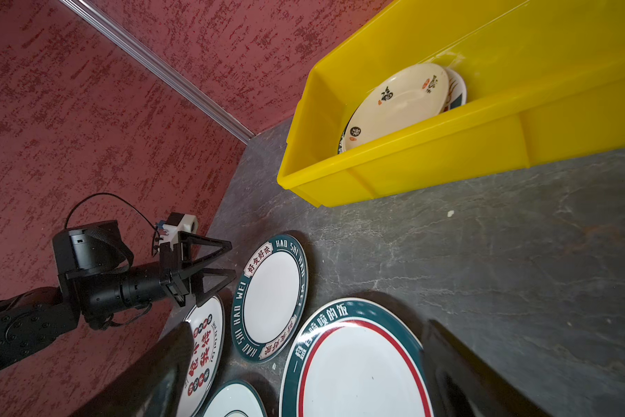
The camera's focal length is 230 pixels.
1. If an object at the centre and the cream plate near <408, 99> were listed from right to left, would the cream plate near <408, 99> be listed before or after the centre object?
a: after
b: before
b
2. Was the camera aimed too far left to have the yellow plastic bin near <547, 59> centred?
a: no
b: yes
b
